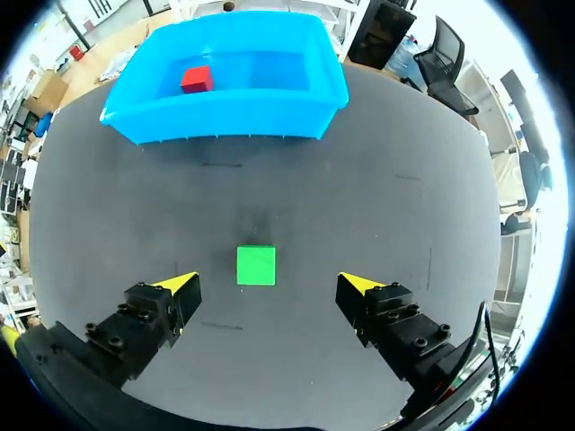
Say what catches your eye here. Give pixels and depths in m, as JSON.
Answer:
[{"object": "green cube", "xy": [255, 266], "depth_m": 0.135}, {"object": "red cube", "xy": [198, 79], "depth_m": 0.153}, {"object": "blue box", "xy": [225, 113], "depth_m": 0.138}]

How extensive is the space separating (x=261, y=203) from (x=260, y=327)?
11.8 centimetres

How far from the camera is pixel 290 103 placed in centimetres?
12.7

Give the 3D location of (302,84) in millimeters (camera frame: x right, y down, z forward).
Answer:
(30, -148, 188)

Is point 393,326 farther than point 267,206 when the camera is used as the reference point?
No

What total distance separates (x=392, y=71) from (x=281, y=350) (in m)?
1.91

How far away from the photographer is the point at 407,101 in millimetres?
206

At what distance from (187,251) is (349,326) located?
0.18 meters

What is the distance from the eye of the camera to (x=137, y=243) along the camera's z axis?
156mm

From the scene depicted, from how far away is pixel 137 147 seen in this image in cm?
17.0

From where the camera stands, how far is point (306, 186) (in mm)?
175

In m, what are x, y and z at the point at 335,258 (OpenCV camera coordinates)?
(0.055, 0.045, 0.167)

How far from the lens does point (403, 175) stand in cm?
18.5

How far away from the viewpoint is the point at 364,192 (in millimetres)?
178

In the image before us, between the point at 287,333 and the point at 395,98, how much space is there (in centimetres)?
33.2

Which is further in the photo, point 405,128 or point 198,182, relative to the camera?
point 405,128

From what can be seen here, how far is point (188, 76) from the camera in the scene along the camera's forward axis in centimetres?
15.2

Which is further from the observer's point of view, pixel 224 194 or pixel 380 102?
pixel 380 102
